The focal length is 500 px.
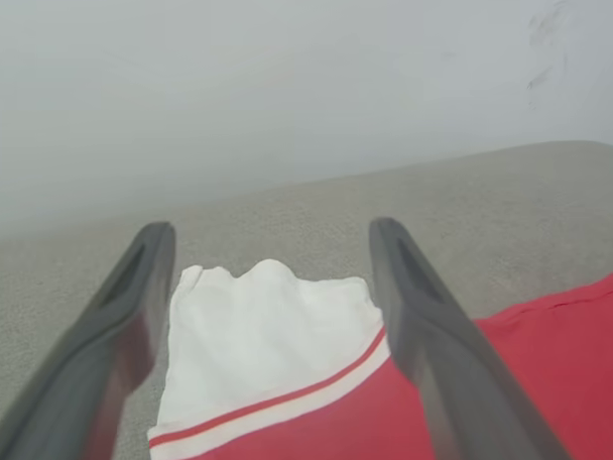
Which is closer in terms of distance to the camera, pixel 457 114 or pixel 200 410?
pixel 200 410

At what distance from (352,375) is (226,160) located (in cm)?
39.5

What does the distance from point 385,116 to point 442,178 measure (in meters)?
0.21

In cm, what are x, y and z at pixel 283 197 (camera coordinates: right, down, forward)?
(-2.1, -3.2, 46.9)

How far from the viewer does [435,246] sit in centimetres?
40.6

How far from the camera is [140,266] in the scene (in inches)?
3.60

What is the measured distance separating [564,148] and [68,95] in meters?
0.59

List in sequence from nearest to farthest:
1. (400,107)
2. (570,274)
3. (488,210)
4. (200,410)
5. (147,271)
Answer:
(147,271)
(200,410)
(570,274)
(488,210)
(400,107)

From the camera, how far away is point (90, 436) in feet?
0.22

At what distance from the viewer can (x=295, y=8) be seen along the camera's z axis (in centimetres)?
55.8

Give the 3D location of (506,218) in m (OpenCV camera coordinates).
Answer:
(0.182, -0.011, 0.454)

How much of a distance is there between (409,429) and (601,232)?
0.975ft

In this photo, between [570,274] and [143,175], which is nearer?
[570,274]

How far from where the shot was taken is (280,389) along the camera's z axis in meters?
0.28

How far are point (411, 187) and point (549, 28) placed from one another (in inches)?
18.45

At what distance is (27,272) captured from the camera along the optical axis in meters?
0.35

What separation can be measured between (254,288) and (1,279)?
180mm

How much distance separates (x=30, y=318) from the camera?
30.9 cm

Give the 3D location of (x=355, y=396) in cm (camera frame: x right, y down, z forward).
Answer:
(2.7, 9.1, 27.7)

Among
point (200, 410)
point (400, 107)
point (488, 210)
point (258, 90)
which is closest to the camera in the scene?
point (200, 410)

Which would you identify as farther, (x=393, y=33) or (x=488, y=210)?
(x=393, y=33)

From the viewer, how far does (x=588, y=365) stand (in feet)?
1.02

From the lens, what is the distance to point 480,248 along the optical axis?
40.6cm
